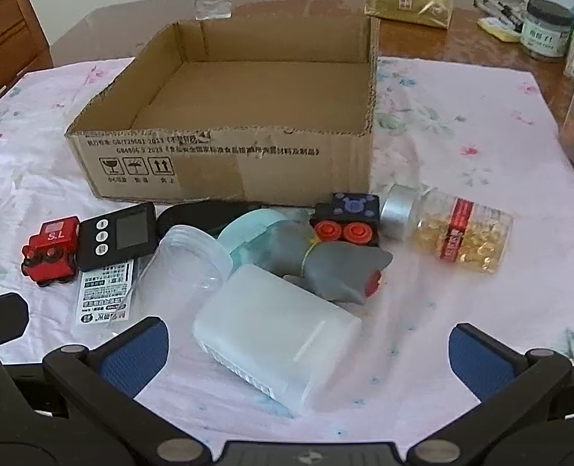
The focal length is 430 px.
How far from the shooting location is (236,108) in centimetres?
43.7

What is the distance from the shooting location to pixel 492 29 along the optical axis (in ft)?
1.862

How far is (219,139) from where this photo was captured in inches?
12.14

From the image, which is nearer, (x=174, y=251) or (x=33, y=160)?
(x=174, y=251)

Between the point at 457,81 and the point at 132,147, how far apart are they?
0.376 metres

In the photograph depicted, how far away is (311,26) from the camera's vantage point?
469 millimetres

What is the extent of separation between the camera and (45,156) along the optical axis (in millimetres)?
432

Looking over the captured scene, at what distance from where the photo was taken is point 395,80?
48.0 cm

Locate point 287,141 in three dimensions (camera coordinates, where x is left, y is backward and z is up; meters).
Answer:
(0.000, -0.301, 0.064)

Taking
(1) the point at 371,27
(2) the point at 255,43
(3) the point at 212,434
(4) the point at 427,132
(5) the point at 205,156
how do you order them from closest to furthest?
(3) the point at 212,434
(5) the point at 205,156
(4) the point at 427,132
(1) the point at 371,27
(2) the point at 255,43

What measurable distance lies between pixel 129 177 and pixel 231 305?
0.545 ft

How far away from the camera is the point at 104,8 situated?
30.94 inches

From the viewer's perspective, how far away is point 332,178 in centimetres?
32.1

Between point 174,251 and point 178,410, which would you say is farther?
point 174,251

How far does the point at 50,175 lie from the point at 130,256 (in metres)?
0.179

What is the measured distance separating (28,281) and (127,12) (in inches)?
25.30

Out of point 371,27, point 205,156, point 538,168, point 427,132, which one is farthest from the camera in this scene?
point 371,27

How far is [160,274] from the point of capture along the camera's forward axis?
0.323 meters

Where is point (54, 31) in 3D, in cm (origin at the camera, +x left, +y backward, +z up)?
(98.4, -149.4, 82.7)

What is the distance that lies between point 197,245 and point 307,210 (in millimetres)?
109

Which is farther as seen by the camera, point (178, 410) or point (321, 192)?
point (321, 192)

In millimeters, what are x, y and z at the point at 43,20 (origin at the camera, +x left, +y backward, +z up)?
(1028, -1452, 869)

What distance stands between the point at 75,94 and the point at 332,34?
349 millimetres
